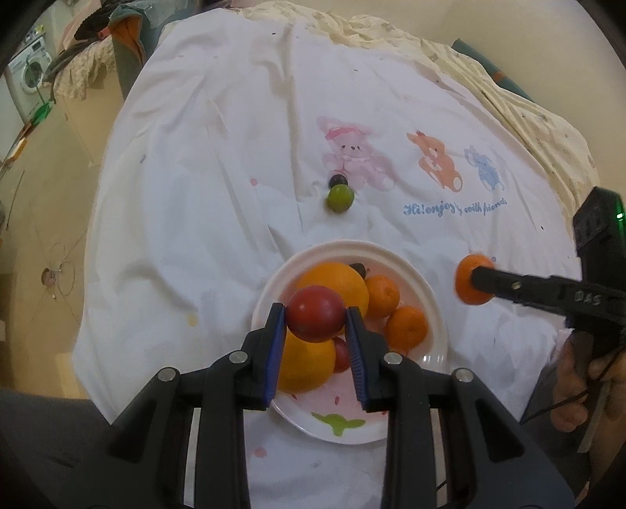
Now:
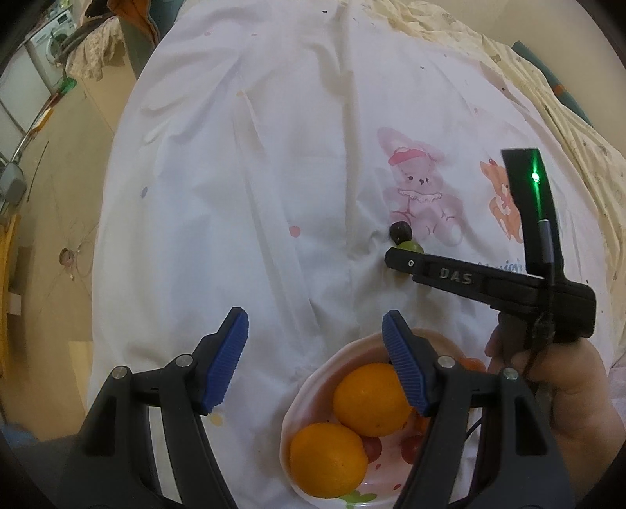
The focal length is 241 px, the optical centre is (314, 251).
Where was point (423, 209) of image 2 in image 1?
[357, 167]
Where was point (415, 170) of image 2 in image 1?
[347, 141]
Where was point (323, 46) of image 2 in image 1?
[271, 62]
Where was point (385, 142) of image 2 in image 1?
[323, 125]
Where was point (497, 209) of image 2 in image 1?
[427, 166]
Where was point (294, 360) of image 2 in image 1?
[258, 274]
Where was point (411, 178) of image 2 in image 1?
[344, 147]
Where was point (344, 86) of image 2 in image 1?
[287, 88]
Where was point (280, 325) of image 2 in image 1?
[246, 246]
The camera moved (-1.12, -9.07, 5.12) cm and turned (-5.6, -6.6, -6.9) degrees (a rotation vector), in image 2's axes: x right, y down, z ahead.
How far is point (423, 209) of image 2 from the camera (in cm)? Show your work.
In image 1: (357, 167)
Lens distortion: too large to triangulate
Estimated depth ≈ 24.8 cm
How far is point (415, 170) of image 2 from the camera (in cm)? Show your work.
In image 1: (347, 141)
Lens distortion: too large to triangulate
Estimated depth ≈ 25.8 cm
